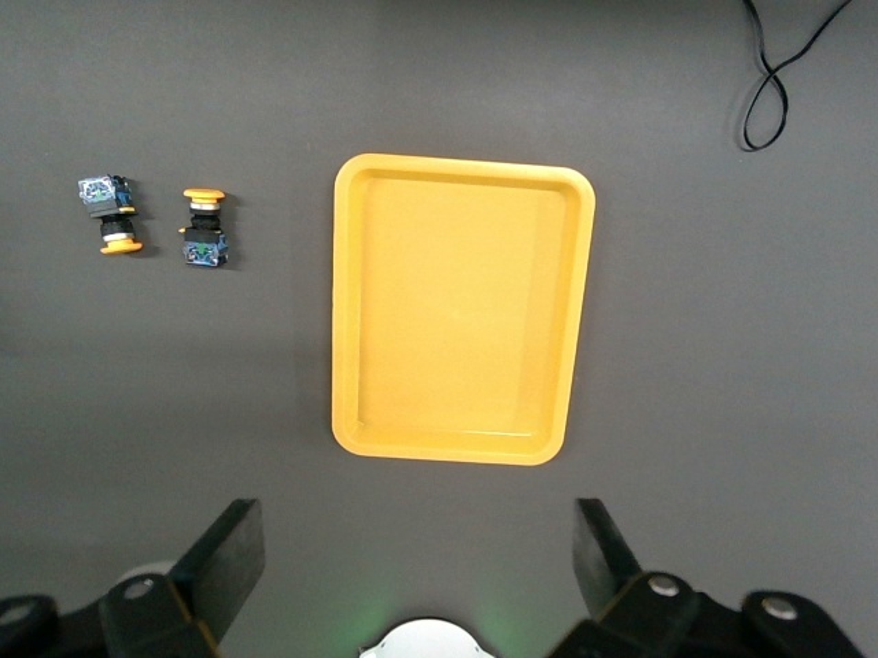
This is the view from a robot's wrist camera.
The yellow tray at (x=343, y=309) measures 27 centimetres across.
